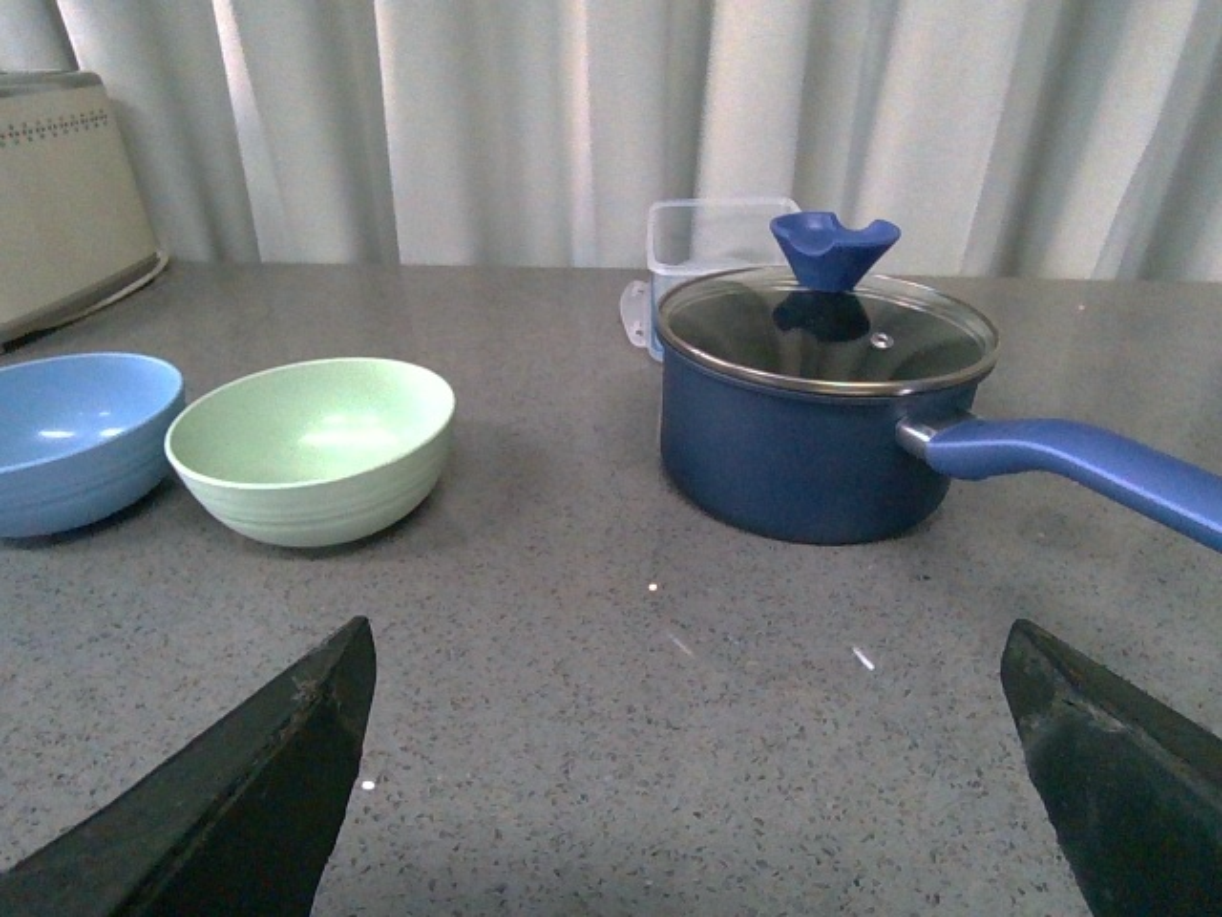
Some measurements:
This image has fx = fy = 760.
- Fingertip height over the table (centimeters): 15.8
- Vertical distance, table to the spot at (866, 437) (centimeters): 6.6
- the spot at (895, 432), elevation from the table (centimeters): 6.8
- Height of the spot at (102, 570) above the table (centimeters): 0.0
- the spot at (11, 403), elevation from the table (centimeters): 4.0
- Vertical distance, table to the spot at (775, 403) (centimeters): 7.8
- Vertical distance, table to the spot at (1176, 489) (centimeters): 9.5
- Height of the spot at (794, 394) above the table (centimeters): 8.4
